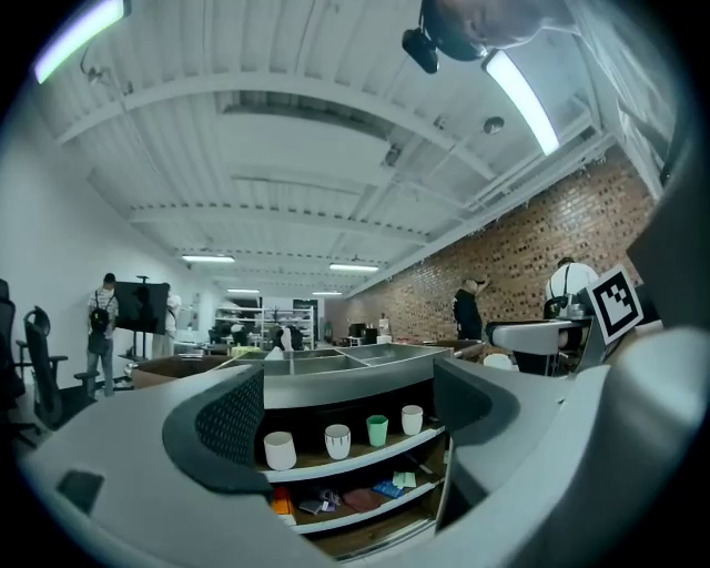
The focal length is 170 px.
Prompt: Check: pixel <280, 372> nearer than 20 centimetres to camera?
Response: No

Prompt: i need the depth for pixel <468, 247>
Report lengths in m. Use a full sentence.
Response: The range from the camera to pixel <468, 247> is 2.531 metres.

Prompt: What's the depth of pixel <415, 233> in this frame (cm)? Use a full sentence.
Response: The depth of pixel <415, 233> is 332.6 centimetres.

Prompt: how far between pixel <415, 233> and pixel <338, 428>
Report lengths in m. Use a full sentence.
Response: Taking depth into account, pixel <415, 233> and pixel <338, 428> are 3.528 metres apart.

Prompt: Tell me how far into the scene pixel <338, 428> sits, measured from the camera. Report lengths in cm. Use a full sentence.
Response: From the lens, pixel <338, 428> is about 41.4 centimetres away.

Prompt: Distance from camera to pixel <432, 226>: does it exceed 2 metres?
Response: Yes

